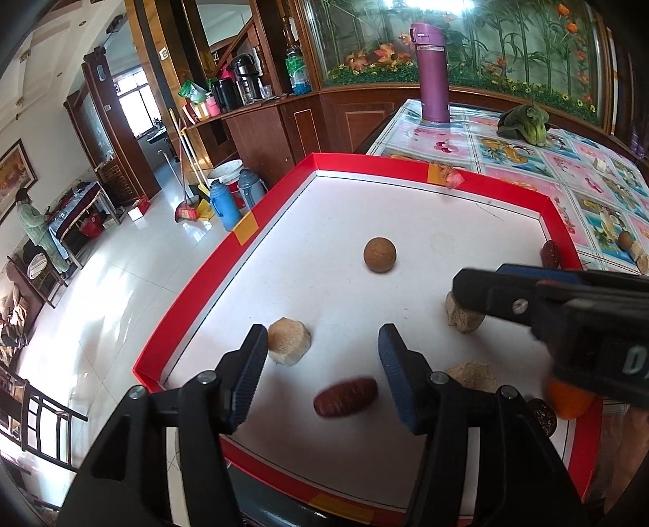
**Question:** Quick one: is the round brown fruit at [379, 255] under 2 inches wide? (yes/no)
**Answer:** Yes.

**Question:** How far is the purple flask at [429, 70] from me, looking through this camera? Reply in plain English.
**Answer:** The depth is 13.4 inches.

